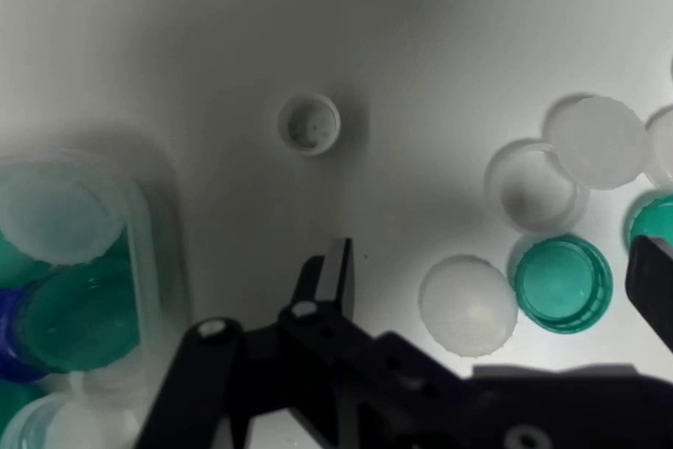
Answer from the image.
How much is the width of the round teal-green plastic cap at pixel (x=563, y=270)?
4.2 cm
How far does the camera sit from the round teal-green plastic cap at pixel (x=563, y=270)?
21.8 cm
